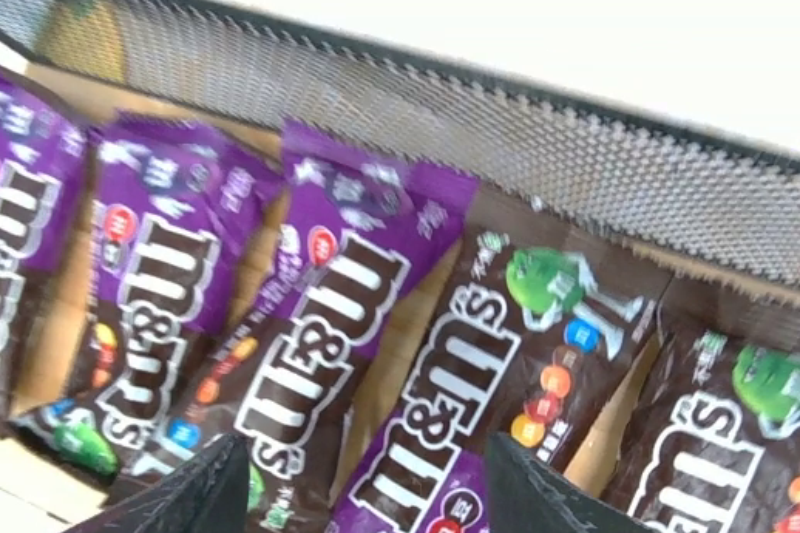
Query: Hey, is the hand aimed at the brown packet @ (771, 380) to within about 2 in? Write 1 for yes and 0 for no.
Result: 0
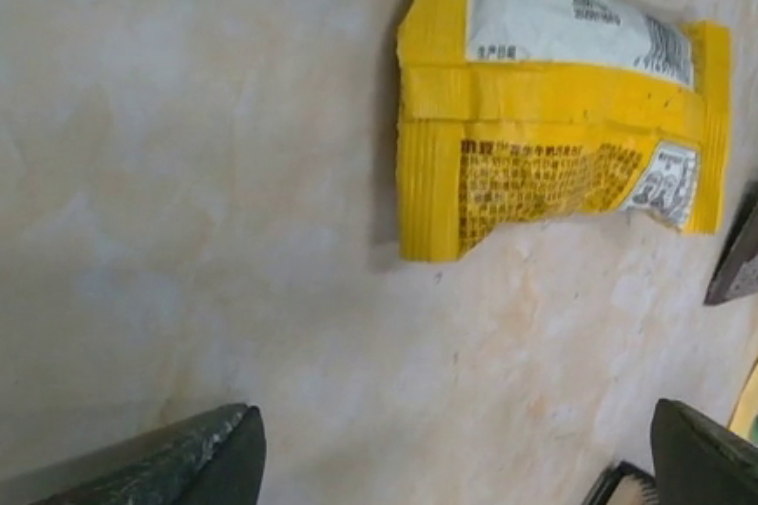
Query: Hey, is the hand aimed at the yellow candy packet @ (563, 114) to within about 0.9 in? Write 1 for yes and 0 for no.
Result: 0
